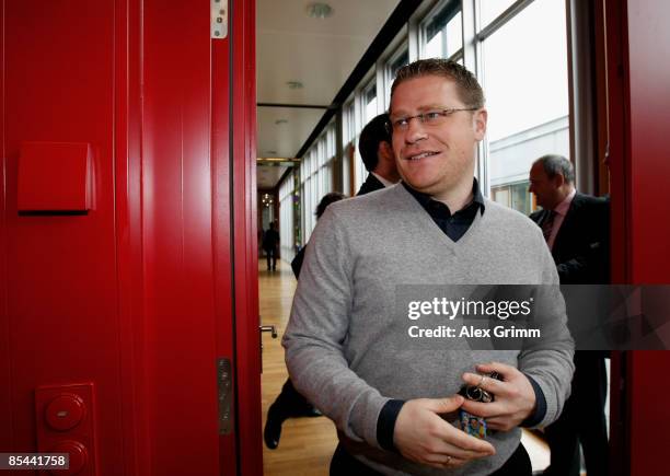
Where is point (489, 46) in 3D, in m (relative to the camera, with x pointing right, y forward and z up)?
(1.24, 3.27, 1.54)

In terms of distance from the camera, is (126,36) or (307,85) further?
(307,85)

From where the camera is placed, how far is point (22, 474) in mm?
688

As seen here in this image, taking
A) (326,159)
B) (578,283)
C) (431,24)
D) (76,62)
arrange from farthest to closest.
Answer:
(326,159) > (431,24) > (578,283) > (76,62)

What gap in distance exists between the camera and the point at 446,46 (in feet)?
12.9

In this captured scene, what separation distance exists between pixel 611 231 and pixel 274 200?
68.5 ft

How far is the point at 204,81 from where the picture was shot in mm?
830

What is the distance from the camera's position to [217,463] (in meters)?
0.84

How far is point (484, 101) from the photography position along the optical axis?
1106mm

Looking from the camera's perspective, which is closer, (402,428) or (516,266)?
(402,428)

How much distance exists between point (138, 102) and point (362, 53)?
5.35 meters

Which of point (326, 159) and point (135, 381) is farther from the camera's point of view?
point (326, 159)

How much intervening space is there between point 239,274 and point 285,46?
5.14 metres

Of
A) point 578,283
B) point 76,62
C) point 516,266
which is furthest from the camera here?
point 578,283

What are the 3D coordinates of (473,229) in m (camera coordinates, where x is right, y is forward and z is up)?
(0.35, 1.03, 0.02)

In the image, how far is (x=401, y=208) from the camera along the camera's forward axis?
1017 mm

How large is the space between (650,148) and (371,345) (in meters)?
0.95

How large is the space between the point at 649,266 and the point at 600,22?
162cm

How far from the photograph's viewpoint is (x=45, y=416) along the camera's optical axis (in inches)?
27.5

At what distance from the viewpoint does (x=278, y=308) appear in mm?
6359

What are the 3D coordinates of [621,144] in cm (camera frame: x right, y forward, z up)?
(81, 116, 26)

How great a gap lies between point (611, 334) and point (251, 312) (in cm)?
102

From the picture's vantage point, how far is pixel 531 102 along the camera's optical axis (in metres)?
2.78
